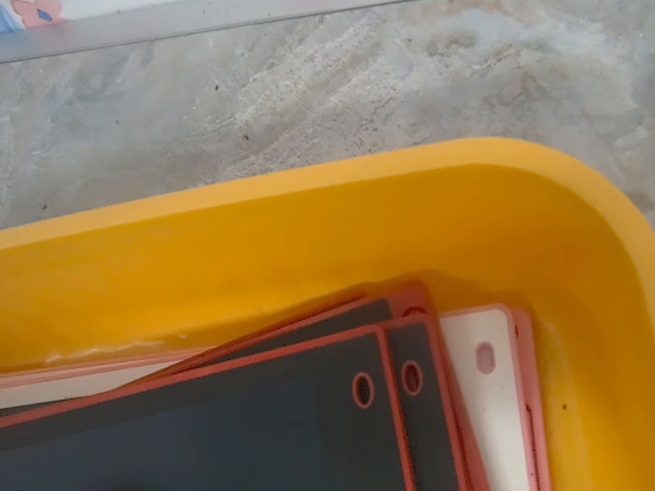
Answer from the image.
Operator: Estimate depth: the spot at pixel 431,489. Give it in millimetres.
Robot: Approximately 150 millimetres.
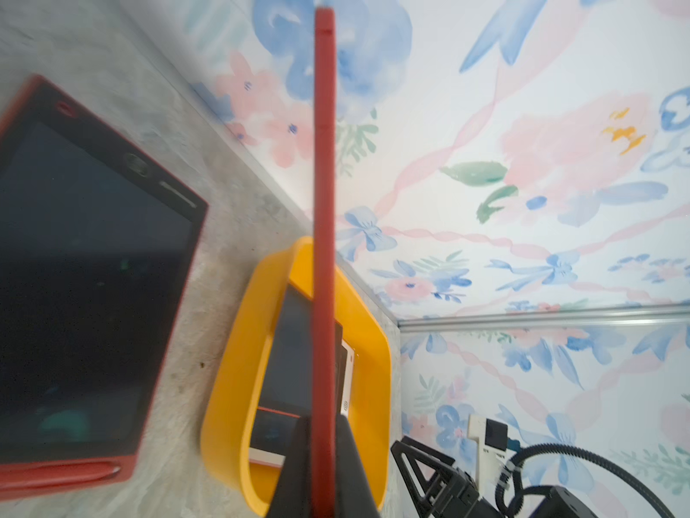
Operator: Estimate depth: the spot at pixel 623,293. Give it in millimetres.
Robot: Approximately 721 millimetres.
